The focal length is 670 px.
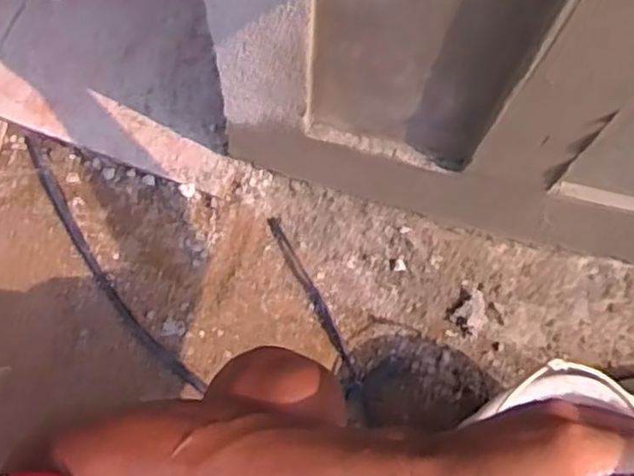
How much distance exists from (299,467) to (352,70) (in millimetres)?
383

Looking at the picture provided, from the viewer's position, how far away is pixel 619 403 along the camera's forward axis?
0.67m

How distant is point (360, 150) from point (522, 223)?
8.30 inches

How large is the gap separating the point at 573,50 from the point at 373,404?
456 mm

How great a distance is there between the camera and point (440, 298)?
0.84 m

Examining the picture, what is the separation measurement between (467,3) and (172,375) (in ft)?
1.66

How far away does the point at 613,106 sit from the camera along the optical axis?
22.30 inches

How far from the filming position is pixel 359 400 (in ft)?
2.60

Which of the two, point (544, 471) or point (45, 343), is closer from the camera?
point (544, 471)

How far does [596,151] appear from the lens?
650mm

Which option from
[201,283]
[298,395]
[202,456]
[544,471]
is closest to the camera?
[544,471]

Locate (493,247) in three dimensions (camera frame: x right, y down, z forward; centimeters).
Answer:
(22.0, 1.1, 85.0)

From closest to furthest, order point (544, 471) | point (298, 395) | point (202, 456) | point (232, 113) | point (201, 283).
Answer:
point (544, 471), point (202, 456), point (298, 395), point (232, 113), point (201, 283)

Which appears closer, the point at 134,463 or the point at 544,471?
the point at 544,471

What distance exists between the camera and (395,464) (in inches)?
13.91

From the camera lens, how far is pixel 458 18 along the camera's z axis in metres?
0.53

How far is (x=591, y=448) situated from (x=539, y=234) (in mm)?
505

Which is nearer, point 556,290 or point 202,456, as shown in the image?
point 202,456

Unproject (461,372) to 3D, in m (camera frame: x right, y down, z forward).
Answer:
(0.173, 0.161, 0.815)

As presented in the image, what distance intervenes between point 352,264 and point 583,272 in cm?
28.5

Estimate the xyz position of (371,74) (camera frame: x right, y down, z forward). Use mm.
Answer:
(50, -151, 621)

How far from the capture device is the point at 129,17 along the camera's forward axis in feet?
2.90

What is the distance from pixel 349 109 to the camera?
70.1cm
